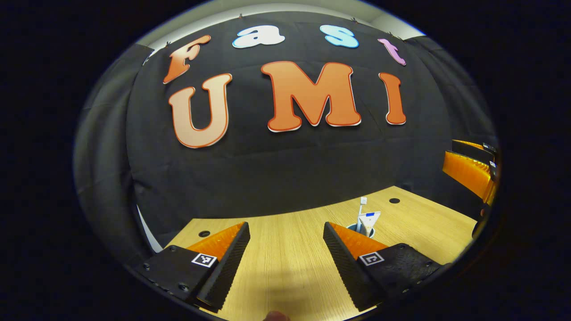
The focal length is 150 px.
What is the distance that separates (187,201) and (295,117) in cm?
61.5

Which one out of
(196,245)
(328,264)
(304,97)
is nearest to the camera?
(196,245)

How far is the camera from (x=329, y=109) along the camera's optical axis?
468mm

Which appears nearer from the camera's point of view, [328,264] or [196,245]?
[196,245]

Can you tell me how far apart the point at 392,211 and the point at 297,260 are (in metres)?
0.45

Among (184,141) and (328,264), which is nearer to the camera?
(328,264)

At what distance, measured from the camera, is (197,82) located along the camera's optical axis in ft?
1.27

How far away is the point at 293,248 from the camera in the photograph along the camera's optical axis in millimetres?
408

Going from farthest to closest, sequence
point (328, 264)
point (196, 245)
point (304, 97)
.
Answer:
point (304, 97) > point (328, 264) > point (196, 245)

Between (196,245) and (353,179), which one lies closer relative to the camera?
(196,245)

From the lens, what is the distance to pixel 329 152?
517 mm

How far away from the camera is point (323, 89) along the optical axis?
0.44 meters

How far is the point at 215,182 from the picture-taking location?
1.667 feet

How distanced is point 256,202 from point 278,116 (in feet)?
1.25

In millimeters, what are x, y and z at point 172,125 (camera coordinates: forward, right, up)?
(426, -454, 175)

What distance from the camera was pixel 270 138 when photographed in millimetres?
483

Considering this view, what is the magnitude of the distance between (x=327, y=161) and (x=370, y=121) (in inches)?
10.91

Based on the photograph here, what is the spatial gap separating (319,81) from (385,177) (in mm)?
589

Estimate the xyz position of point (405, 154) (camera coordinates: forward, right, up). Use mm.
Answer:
(566, 659, 54)

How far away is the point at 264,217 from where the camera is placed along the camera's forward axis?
0.59m

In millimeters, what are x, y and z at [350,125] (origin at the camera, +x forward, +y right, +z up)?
(492, 257, 167)

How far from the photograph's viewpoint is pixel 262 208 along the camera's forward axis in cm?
56.1

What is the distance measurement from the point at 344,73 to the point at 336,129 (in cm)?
27.4
